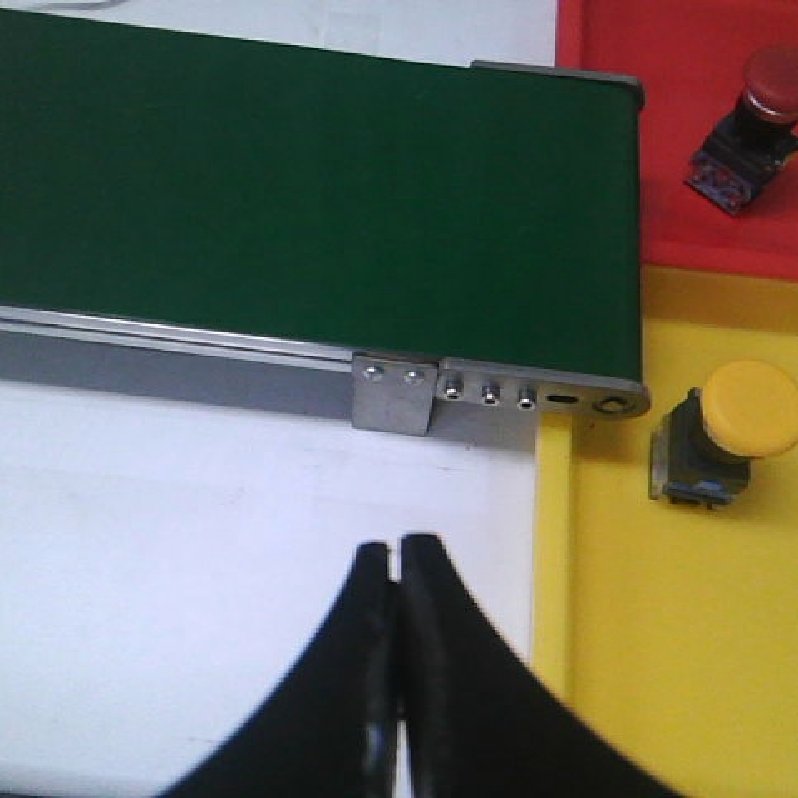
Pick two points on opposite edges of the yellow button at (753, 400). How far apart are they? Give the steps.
Physical size ~ 3.6 cm
Opposite edges: (753, 361), (753, 456)
Apparent size = 456 - 361 = 95 px
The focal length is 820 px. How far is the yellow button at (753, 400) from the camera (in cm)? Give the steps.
Depth = focal length * physical size / apparent size = 820 * 3.6 / 95 = 31.1 cm
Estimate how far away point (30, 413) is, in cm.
36.7
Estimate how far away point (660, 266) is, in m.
0.38
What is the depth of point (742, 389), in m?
0.30
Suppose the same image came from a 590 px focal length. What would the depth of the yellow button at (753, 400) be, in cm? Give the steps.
Depth = focal length * physical size / apparent size = 590 * 3.6 / 95 = 22.4 cm
